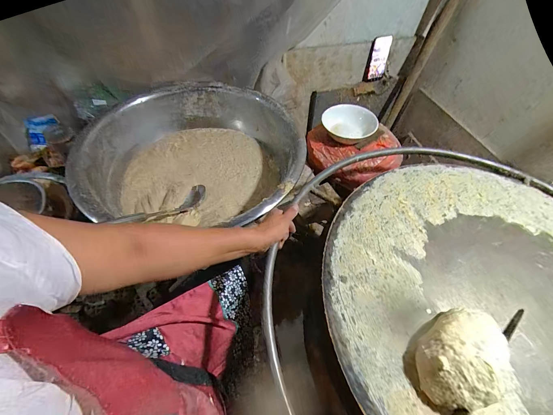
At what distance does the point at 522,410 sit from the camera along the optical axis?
13.70 inches

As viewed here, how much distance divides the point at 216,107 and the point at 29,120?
0.632 metres

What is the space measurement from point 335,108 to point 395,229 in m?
0.546

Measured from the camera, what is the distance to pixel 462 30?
935 mm

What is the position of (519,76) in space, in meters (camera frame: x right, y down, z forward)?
(0.810, -0.436, 0.855)

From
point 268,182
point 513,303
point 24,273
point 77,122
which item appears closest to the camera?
point 24,273

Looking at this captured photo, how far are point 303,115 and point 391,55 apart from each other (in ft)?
1.357

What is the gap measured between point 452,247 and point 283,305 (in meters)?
0.782

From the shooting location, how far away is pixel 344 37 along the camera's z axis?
3.108ft

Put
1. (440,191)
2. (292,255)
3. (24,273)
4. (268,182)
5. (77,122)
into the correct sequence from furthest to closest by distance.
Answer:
1. (292,255)
2. (77,122)
3. (268,182)
4. (440,191)
5. (24,273)

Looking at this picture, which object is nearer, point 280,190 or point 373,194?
point 373,194

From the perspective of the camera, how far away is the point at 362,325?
0.404 metres

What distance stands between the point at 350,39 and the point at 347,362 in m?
1.042

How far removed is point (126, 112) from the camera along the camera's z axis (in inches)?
36.76

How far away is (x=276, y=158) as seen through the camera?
0.824 meters

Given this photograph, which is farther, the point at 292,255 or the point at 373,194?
the point at 292,255

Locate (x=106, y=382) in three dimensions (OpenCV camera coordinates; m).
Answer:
(-0.116, 0.120, 0.176)

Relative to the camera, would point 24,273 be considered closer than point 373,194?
Yes

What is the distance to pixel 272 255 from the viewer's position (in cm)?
47.9

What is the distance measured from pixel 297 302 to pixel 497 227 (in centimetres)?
79.0

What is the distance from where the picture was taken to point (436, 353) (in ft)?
1.143

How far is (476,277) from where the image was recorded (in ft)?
1.503

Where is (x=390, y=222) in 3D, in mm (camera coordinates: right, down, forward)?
(230, 30, 518)
